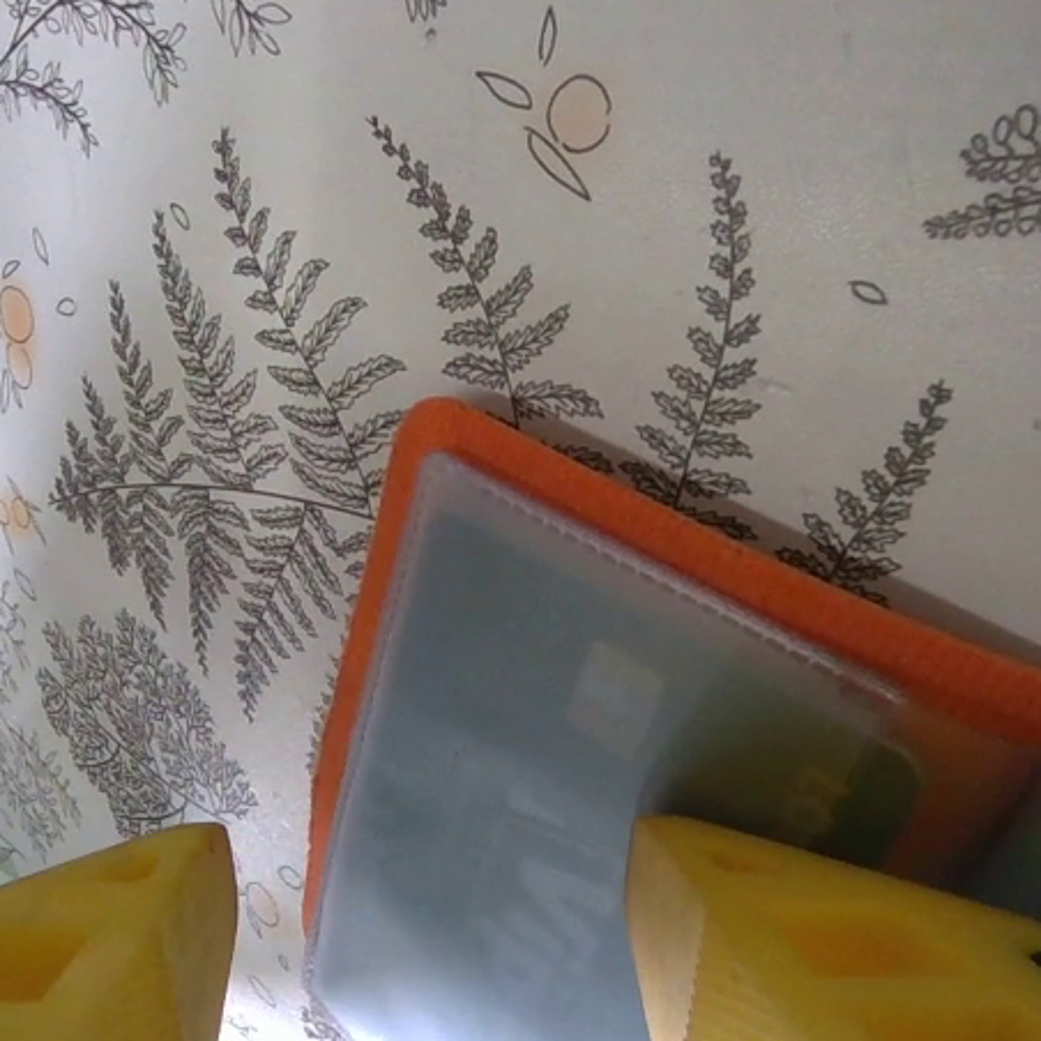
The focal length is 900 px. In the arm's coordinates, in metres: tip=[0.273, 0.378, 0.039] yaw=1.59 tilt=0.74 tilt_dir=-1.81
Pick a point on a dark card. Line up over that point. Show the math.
Dark card: at (602, 821)
Going straight down, the gripper lands at: (519, 798)
Offset right in the image ≈ 0.011 m
Offset up in the image ≈ 0.001 m
Image right, in the arm's axes = (cos(yaw), sin(yaw)) = (cos(1.59), sin(1.59)) = (-0.019, 1.000)
Image up, in the arm's axes = (-sin(yaw), cos(yaw)) = (-1.000, -0.019)
Move = offset right × image right + offset up × image up = 0.011 × (-0.019, 1.000) + 0.001 × (-1.000, -0.019) = (-0.001, 0.011) m
New position = tip + move = (0.273, 0.378) + (-0.001, 0.011) = (0.272, 0.389) m
Length of the move = √((-0.001)² + 0.011²) = 0.011 m
Lined up before the move (within 0.02 m)? 0.011 < 0.02, so yes
